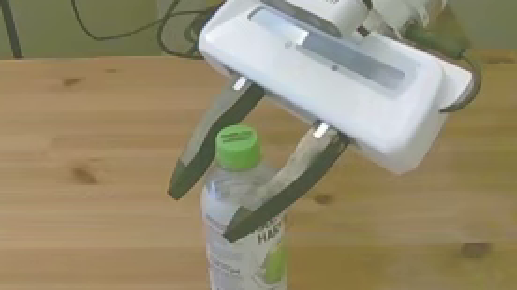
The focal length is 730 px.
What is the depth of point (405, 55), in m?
0.480
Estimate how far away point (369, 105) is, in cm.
47.1
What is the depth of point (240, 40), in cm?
54.8
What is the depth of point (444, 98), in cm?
46.8
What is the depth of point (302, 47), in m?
0.520
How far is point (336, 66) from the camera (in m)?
0.499
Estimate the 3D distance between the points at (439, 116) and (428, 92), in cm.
2.3
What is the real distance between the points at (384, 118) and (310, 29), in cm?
10.2
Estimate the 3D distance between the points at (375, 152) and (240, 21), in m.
0.158
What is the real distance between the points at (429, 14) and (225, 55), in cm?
15.0
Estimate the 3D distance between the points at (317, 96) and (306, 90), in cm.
1.0
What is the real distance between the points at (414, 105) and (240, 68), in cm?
13.7
